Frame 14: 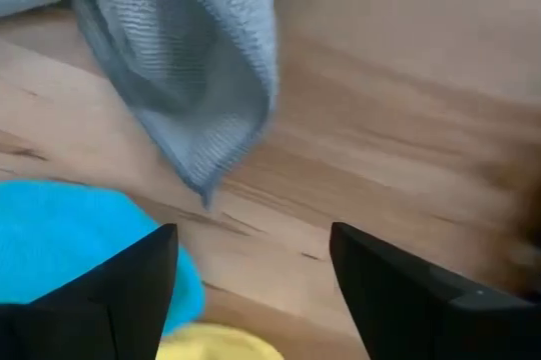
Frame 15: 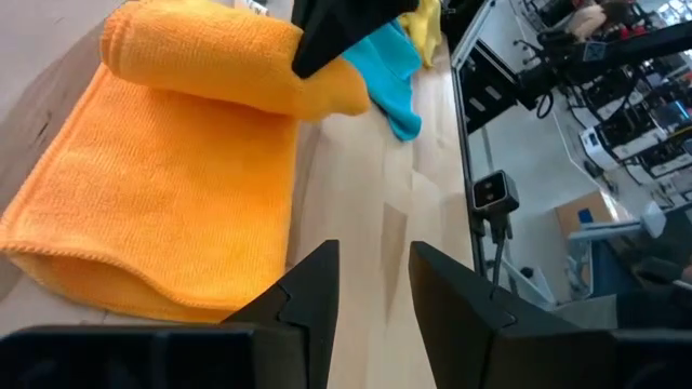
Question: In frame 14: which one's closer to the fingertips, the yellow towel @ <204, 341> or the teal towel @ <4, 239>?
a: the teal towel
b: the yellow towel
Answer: b

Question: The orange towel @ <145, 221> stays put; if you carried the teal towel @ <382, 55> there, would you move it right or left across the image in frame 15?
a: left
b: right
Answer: a

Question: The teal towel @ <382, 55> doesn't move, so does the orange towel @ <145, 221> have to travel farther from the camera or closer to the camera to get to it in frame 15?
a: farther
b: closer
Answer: a

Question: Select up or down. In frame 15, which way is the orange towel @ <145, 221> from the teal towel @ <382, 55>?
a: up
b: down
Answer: b

